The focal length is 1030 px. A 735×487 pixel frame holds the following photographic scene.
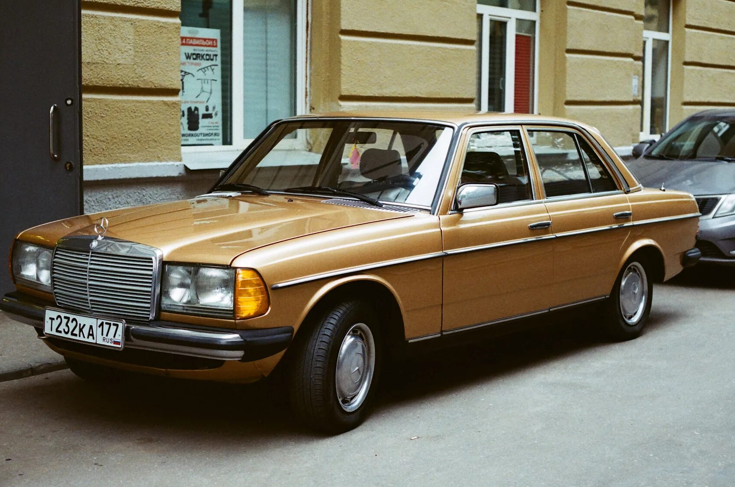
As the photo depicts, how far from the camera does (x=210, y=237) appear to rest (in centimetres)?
462

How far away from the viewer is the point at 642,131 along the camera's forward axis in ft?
53.7

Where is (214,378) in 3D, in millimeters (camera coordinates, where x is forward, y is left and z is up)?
(4484, 666, -586)

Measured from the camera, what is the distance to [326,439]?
4.77 metres

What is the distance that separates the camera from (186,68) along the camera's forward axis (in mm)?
9442

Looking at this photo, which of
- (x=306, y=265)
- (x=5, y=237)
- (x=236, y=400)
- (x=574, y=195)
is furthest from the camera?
(x=5, y=237)

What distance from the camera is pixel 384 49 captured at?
10708 mm

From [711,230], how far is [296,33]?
14.8 ft

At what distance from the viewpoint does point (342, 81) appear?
10.3 meters

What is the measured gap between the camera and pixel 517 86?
1375 centimetres

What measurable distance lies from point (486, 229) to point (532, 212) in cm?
49

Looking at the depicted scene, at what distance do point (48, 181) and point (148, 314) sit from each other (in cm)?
337

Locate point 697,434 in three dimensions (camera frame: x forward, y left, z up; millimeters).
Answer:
(4839, -1553, -901)

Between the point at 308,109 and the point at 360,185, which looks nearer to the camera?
the point at 360,185

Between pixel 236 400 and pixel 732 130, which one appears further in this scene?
pixel 732 130

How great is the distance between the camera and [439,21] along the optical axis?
11.4m

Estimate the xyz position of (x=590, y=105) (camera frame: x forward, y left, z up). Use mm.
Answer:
(14081, -3058, 1897)

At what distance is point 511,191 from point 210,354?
2322 millimetres

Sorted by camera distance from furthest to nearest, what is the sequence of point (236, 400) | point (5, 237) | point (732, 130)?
1. point (732, 130)
2. point (5, 237)
3. point (236, 400)

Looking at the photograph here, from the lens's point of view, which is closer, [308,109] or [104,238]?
[104,238]

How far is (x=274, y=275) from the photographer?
14.4 ft

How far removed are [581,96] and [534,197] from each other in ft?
27.0

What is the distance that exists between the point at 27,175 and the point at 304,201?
2911mm
